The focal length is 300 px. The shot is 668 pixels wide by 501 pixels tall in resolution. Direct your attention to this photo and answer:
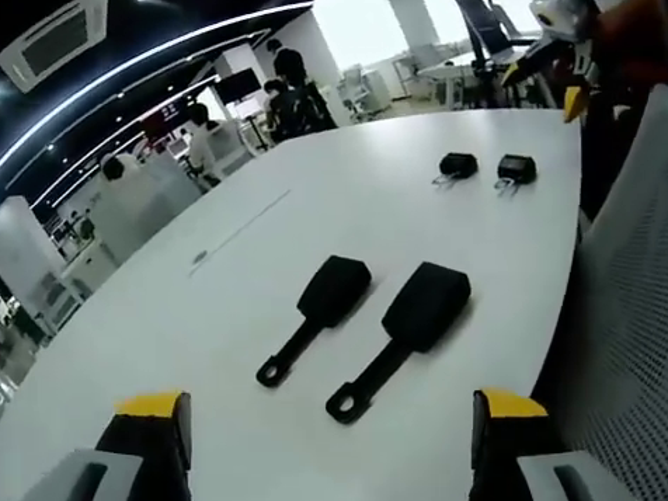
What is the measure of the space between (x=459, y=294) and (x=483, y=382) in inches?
3.06

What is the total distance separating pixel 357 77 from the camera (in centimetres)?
385.0

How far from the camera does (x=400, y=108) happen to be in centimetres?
370.8

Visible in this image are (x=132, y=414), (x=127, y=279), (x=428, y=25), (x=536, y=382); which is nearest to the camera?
(x=132, y=414)

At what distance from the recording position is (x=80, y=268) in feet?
5.010

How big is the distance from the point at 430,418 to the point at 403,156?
1.620 feet

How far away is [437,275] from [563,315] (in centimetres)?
12.1

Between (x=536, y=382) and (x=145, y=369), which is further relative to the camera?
(x=145, y=369)

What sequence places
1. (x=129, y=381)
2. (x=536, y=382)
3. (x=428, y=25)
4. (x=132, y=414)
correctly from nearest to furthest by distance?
(x=132, y=414) → (x=536, y=382) → (x=129, y=381) → (x=428, y=25)

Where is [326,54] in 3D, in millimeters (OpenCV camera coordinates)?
(-119, -3299, 4211)

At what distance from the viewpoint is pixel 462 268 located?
0.278m

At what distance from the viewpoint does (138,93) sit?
12.721ft

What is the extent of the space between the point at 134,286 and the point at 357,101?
411.7 centimetres

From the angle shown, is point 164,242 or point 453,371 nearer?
point 453,371

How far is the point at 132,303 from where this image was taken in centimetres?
56.6

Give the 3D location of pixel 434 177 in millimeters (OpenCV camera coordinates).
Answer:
(160, -116, 445)

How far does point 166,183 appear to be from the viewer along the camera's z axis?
42.69 inches

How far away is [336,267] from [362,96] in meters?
4.299

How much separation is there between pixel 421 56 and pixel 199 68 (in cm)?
394.6

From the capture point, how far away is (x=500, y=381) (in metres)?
0.176

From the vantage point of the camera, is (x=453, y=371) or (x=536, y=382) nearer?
(x=536, y=382)

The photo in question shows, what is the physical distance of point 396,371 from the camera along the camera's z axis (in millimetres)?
223

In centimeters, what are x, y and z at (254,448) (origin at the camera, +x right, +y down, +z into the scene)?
(-6.8, 17.1, 20.9)
